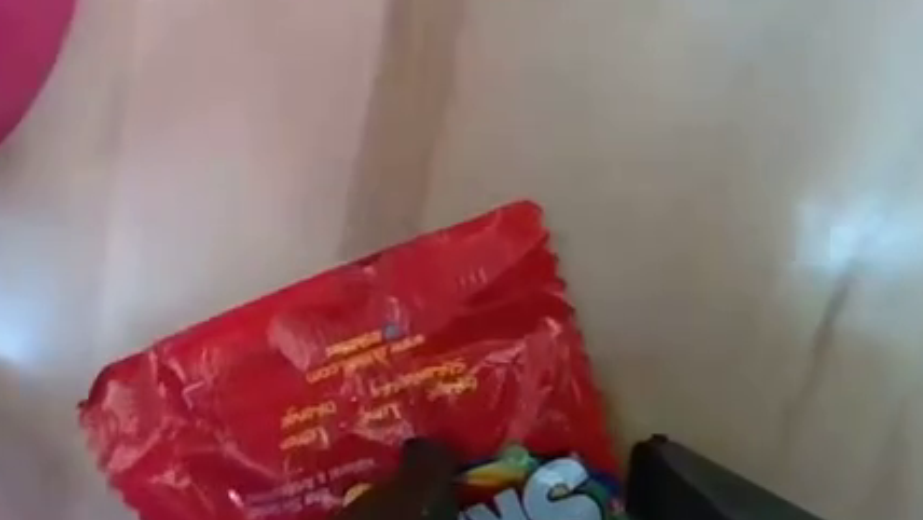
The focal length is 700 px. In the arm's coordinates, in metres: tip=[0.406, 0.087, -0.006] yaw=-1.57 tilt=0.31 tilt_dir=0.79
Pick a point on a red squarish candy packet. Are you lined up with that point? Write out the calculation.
Red squarish candy packet: at (361, 413)
Going straight down, the gripper lands at: (556, 467)
Error right in the picture ≈ -0.027 m
Error up in the picture ≈ 0.009 m
Picture right, in the arm's axes = (cos(yaw), sin(yaw)) = (cos(-1.57), sin(-1.57)) = (0.001, -1.000)
Picture up, in the arm's axes = (-sin(yaw), cos(yaw)) = (1.000, 0.001)
Move = error right × picture right + error up × picture up = -0.027 × (0.001, -1.000) + 0.009 × (1.000, 0.001) = (0.009, 0.027) m
Goal = tip + move = (0.406, 0.087) + (0.009, 0.027) = (0.415, 0.114) m
Length of the move = √(0.009² + 0.027²) = 0.028 m
Lined up (within 0.02 m)? 0.028 ≥ 0.02, so no
